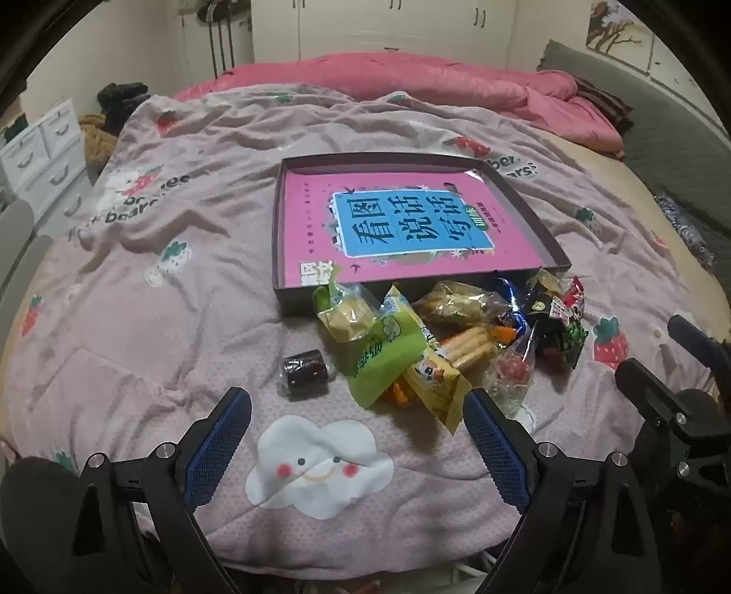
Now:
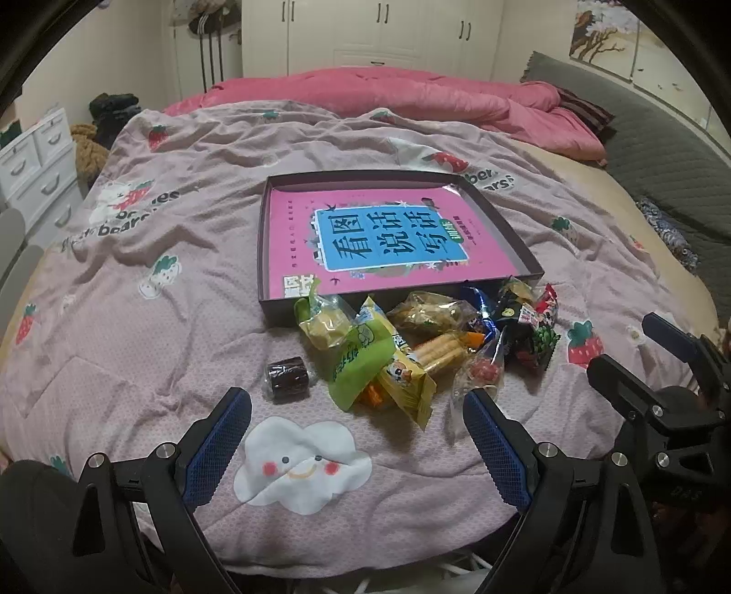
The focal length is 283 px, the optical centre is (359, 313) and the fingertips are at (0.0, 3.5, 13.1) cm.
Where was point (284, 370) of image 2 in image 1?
[301, 365]
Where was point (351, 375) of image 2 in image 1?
[374, 371]
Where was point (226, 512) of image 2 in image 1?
[237, 515]
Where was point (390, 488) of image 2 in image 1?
[411, 491]
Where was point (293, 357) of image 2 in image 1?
[311, 350]
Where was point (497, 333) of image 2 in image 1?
[527, 328]
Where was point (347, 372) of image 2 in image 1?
[370, 368]
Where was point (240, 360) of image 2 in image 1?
[253, 353]
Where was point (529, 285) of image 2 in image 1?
[557, 277]
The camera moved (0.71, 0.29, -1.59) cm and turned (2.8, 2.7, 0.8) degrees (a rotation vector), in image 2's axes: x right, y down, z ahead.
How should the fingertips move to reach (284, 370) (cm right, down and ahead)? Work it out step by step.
Match in image 1: (301, 365)
Lens distortion: too large to triangulate
Depth ~ 19.4 cm
Right of the camera ~ -5.4 cm
Down from the camera ~ 4.1 cm
Offset = (right, down, depth) - fingertips = (-5.4, 4.1, 19.4) - (0.0, 3.5, 13.1) = (-5.4, 0.6, 6.3) cm
Would closing now pinch that exact spot? no
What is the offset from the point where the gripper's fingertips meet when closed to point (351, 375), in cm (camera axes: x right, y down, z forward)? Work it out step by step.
Match in image 1: (374, 371)
Lens distortion: small
Corrected for the turn = (374, 371) rotated by (-2.8, -2.7, -0.8) degrees = (362, 385)
Shift in x = 362 - 351 = 11 px
Pixels from centre = 362 - 359 = 3 px
Depth = (focal length * move right - pixels from centre * move ahead) / shift = (283 * 0.71 - 3 * (-1.59)) / 11 = (200.93 - (-4.77)) / 11 = 205.7 / 11 = 18.7 cm
Right of the camera = (x - centre x) * depth / focal length = (351 - 359) * 18.7 / 283 = -0.5 cm
Down from the camera = (y - centre y) * depth / focal length = (375 - 313) * 18.7 / 283 = 4.1 cm
Offset = (right, down, depth) - fingertips = (-0.5, 4.1, 18.7) - (0.0, 3.5, 13.1) = (-0.5, 0.6, 5.6) cm
Would closing now pinch that exact spot? no
